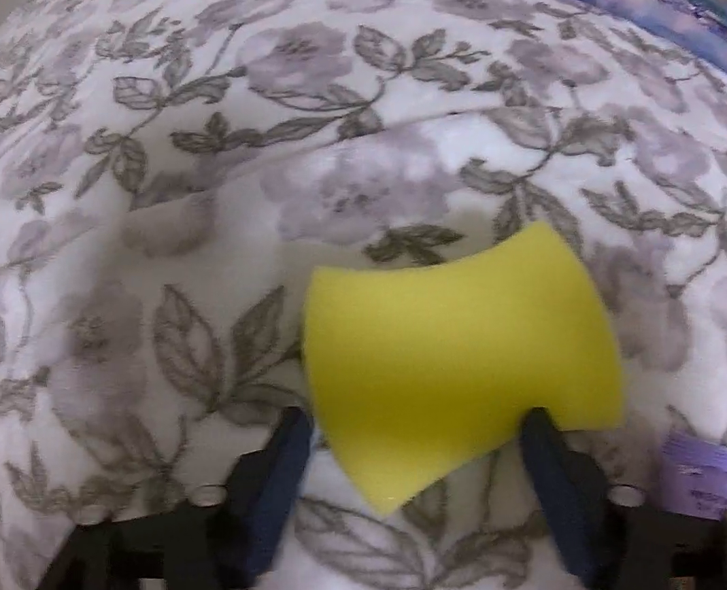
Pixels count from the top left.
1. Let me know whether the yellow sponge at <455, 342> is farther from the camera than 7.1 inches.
no
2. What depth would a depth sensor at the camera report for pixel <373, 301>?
Depth: 4.7 inches.
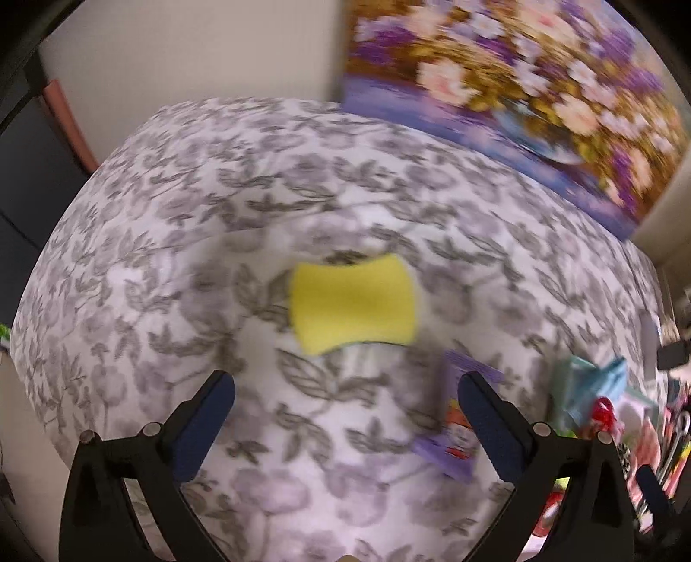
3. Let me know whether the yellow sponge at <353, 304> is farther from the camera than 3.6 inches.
yes
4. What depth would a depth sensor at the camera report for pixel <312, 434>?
Depth: 7.4 inches.
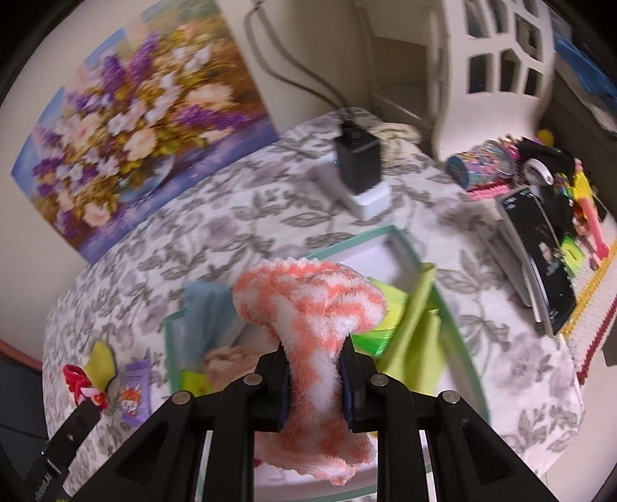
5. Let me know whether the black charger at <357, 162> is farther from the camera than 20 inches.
no
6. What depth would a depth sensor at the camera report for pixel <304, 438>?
Depth: 3.1 inches.
